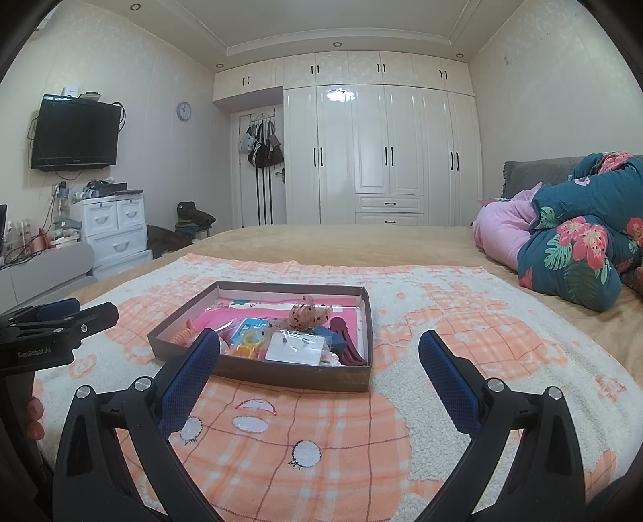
Between the spot at pixel column 381, row 130 and the spot at pixel column 161, row 371, the nearer to the camera turns out to be the spot at pixel column 161, row 371.
Measured from the camera, the farther of the spot at pixel column 268, row 227 and the spot at pixel column 244, row 172 is the spot at pixel column 244, row 172.
Comparing how far the spot at pixel column 259, row 237 and the spot at pixel column 477, row 310 are from the camera, the farther is the spot at pixel column 259, row 237.
Straight-line distance, the spot at pixel column 218, row 213 to the spot at pixel column 244, row 172: 0.72 m.
A straight line from the spot at pixel column 477, row 310 to the spot at pixel column 381, row 130 would be 2.57 m long.
The spot at pixel column 218, row 213 has a depth from the camera of 3.05 m.
The actual distance between the spot at pixel column 268, row 227 and the spot at pixel column 259, row 237 is close to 0.47 m.
